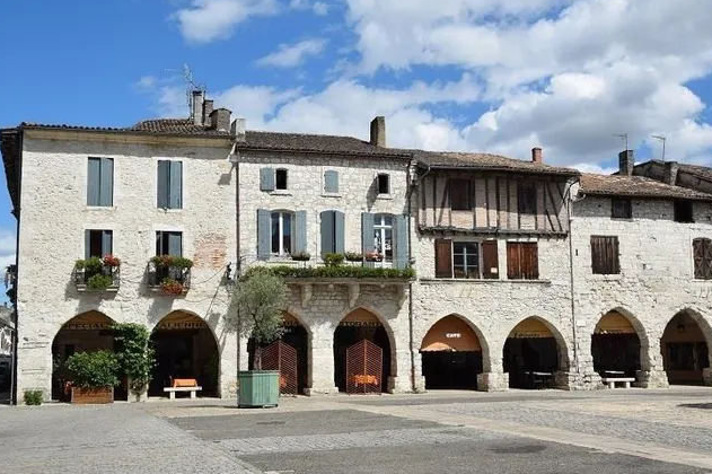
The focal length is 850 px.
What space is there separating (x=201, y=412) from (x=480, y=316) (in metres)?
13.7

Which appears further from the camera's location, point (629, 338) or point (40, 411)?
point (629, 338)

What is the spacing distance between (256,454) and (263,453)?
165 millimetres

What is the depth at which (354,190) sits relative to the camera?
3157 centimetres

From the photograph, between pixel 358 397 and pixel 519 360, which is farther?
pixel 519 360

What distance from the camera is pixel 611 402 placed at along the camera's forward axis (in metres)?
23.9

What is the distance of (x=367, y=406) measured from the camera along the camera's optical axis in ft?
75.9

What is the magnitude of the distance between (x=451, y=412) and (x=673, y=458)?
9.39 m

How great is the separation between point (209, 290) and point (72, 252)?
4.71 metres

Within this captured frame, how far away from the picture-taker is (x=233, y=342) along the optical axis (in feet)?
98.2

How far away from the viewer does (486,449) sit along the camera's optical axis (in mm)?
12664

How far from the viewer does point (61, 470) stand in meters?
11.4

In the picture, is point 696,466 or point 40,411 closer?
point 696,466

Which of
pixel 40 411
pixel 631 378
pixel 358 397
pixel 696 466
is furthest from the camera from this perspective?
pixel 631 378

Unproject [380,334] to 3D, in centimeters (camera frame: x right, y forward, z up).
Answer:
(99, 3398, -391)

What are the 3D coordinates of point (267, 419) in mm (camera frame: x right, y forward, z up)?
(-2011, 19426, -4165)

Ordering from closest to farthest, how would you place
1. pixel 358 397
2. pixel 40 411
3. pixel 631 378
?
pixel 40 411 < pixel 358 397 < pixel 631 378

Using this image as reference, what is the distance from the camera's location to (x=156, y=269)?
29.1m

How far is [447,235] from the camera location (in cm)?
3234

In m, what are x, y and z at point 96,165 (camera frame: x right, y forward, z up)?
(-8.90, 29.24, 2.46)

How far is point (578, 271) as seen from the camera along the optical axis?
112ft

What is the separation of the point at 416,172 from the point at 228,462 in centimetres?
2166

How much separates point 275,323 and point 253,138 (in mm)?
9831
